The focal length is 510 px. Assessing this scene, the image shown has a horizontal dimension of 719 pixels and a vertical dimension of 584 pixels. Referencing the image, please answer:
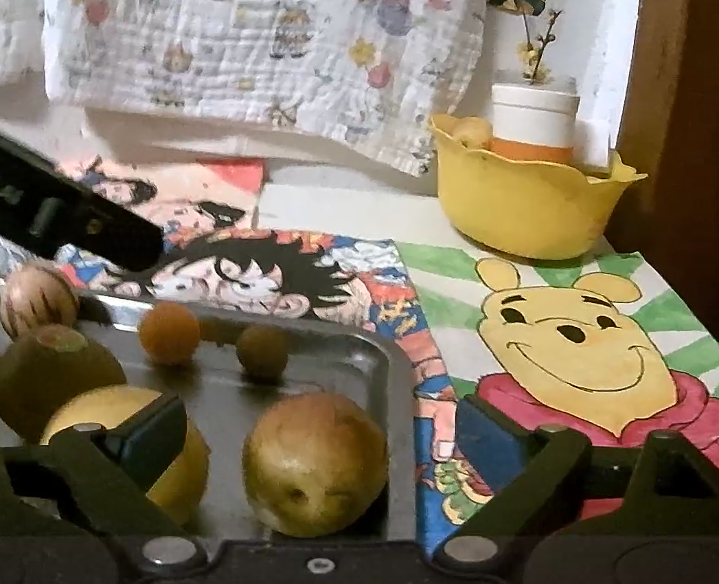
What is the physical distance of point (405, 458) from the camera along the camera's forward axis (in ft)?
0.665

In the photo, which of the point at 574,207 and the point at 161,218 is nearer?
the point at 574,207

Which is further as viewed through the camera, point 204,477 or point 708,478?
point 204,477

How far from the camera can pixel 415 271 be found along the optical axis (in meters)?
0.410

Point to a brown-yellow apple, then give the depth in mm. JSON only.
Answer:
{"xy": [315, 464], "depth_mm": 154}

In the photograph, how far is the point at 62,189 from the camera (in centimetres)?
12.8

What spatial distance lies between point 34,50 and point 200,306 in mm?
425

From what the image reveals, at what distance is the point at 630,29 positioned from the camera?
0.461 m

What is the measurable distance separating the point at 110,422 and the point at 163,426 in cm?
5.1

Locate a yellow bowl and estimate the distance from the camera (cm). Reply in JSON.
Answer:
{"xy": [521, 211], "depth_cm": 41.2}

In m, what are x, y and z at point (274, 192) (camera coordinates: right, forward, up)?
(-0.092, 0.546, 0.108)

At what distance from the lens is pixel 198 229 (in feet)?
1.416

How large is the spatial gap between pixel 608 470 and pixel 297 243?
36.5cm

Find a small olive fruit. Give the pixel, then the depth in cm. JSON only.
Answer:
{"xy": [261, 352], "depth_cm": 26.1}

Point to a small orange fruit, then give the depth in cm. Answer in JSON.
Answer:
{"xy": [169, 332], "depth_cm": 25.5}

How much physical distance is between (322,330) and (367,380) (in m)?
0.042

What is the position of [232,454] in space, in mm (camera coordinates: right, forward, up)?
(-55, 215, -72)

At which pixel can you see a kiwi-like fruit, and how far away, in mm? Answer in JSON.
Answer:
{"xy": [54, 375], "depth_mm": 177}

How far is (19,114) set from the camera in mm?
502

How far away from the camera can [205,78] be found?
19.25 inches

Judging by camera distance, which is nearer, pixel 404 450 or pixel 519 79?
pixel 404 450

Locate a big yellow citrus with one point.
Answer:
[192,464]

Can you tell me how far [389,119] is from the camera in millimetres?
519
